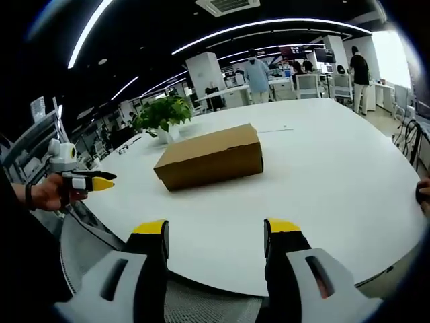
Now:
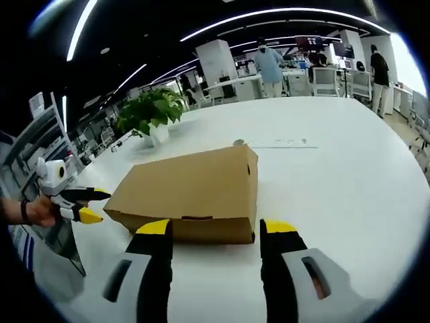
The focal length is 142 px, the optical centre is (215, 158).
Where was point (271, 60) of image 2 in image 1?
[259, 70]
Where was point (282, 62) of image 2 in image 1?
[268, 71]
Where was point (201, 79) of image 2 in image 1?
[190, 90]
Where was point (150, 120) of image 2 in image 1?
[168, 119]
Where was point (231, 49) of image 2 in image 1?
[219, 61]
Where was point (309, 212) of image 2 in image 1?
[292, 156]
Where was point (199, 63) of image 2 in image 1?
[188, 75]
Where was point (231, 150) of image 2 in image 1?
[241, 127]
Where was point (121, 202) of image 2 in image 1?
[174, 159]
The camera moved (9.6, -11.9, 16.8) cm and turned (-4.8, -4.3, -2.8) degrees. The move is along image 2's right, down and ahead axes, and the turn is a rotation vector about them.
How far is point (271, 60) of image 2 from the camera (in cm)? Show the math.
Match in image 1: (259, 70)
Lens distortion: too large to triangulate
Estimated depth ≈ 186.6 cm
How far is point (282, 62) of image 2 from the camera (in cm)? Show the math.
Match in image 1: (268, 71)
Lens distortion: too large to triangulate
Estimated depth ≈ 189.0 cm
